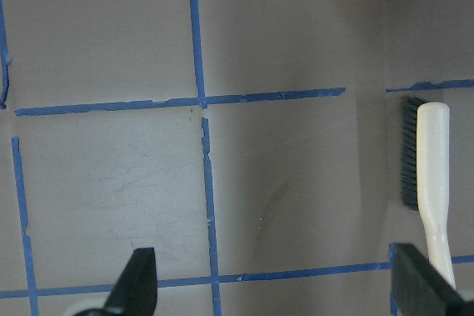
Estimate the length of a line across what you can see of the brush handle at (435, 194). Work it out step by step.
Physical size ≈ 3.7 cm
Opposite edges: (417, 195), (448, 194)
Apparent size = √((448 - 417)² + (195 - 194)²) = 31 px
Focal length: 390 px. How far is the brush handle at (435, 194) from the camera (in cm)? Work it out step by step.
Distance = focal length · physical size / apparent size = 390 · 3.7 / 31 = 46.5 cm
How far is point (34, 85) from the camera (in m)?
0.48
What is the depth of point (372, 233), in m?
0.52
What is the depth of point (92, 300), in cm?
51.1
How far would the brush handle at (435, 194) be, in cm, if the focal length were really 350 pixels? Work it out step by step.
Distance = focal length · physical size / apparent size = 350 · 3.7 / 31 = 41.8 cm
